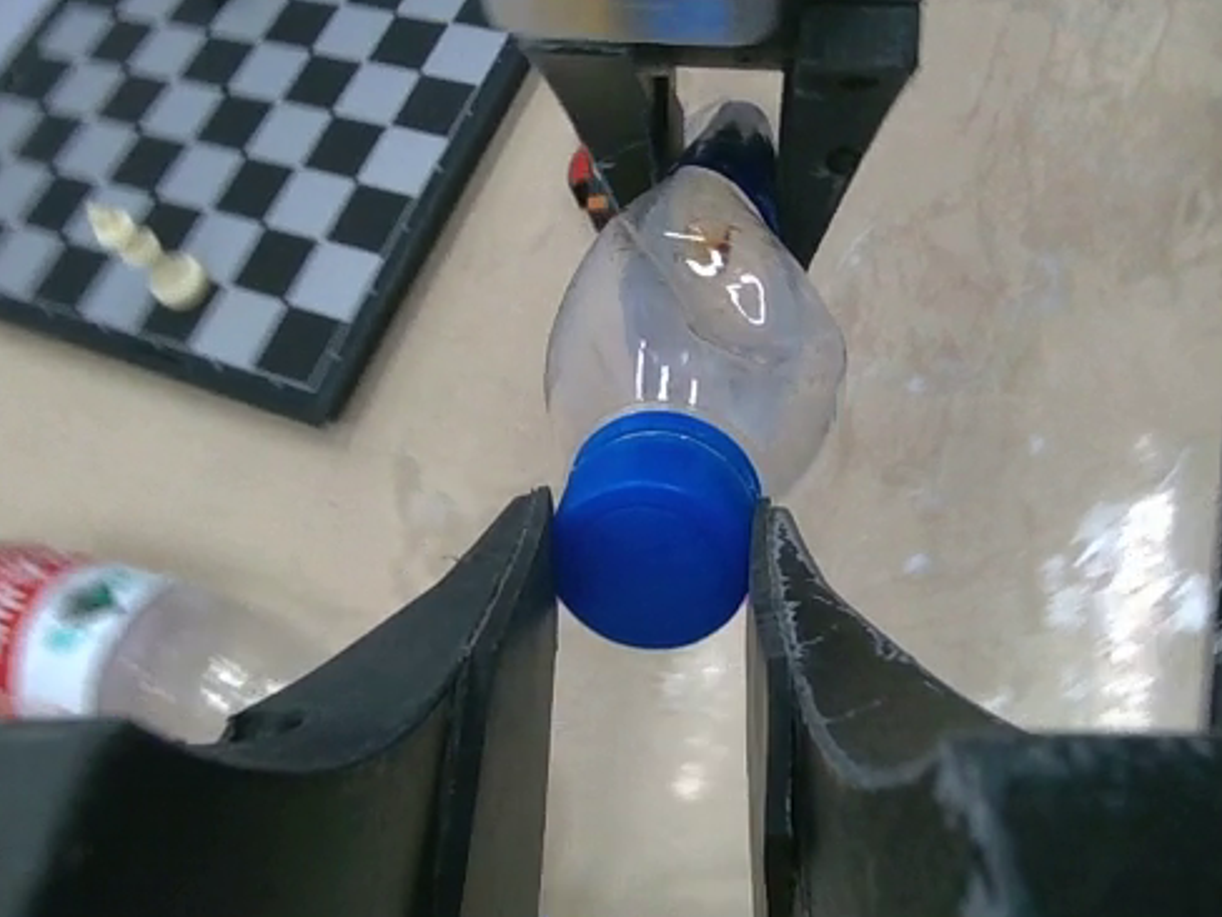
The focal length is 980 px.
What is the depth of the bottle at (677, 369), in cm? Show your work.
Actual size ~ 5.6 cm
Opposite edges: (560, 311), (822, 442)
Size in the image = sqrt((822 - 560)**2 + (442 - 311)**2) = 293 px
Distance from the camera = focal length * actual size / size in the image = 980 * 5.6 / 293 = 18.7 cm
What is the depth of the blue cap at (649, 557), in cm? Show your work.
Actual size ~ 3.4 cm
Opposite edges: (637, 647), (671, 412)
Size in the image = sqrt((671 - 637)**2 + (647 - 412)**2) = 237 px
Distance from the camera = focal length * actual size / size in the image = 980 * 3.4 / 237 = 14.1 cm
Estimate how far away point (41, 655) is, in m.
0.355
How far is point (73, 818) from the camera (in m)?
0.034
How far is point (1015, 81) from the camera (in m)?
0.476
